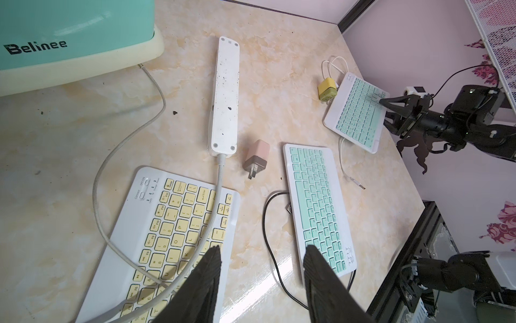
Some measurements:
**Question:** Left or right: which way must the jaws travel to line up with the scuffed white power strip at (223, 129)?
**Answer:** left

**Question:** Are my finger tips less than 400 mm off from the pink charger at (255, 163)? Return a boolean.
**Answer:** True

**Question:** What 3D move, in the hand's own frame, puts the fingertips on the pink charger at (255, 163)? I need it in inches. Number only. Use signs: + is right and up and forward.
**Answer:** (-0.3, -2.1, 7.4)

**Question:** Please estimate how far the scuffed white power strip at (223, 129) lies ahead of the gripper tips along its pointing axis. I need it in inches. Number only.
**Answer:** 8.5

